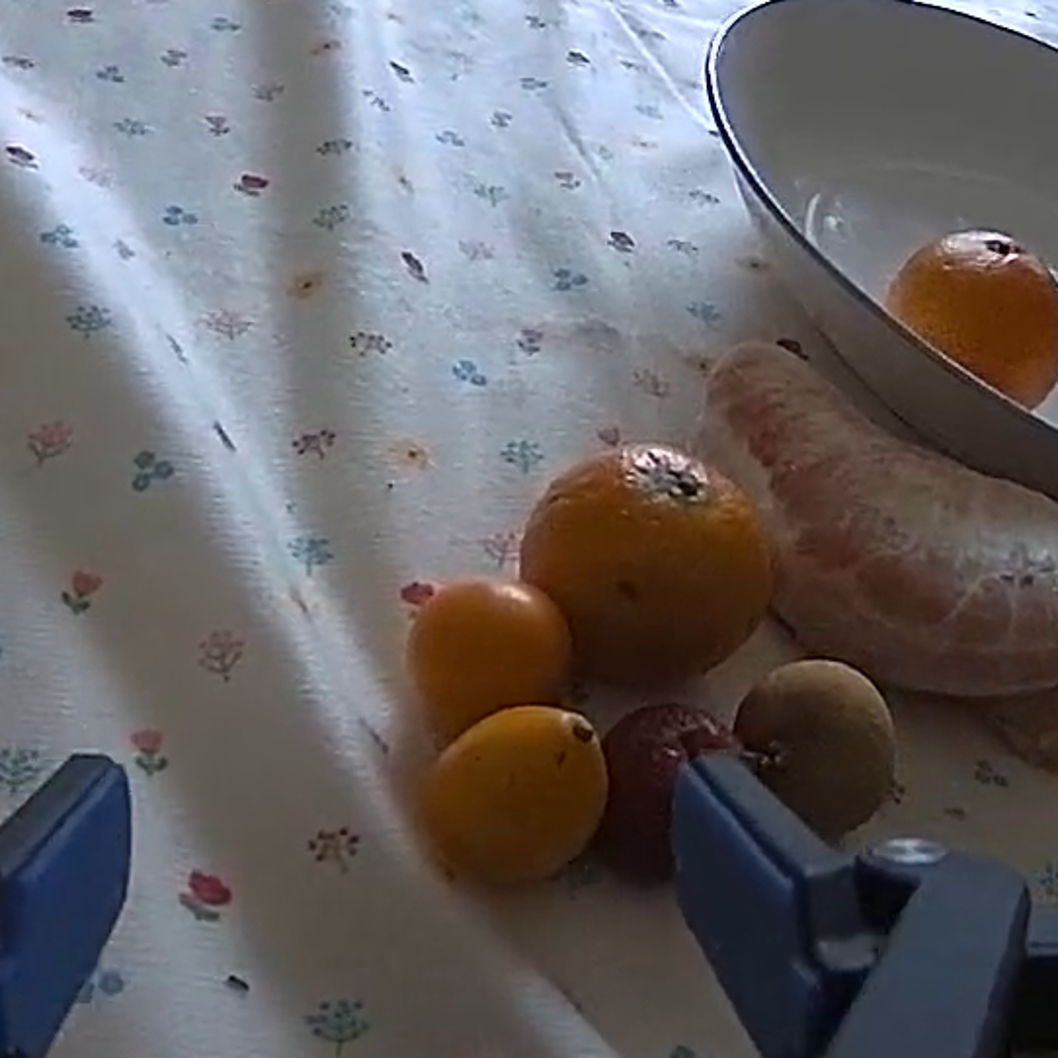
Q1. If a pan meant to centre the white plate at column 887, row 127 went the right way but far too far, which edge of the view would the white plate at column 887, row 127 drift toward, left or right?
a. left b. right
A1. a

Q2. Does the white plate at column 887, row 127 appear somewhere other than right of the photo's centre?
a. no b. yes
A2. a

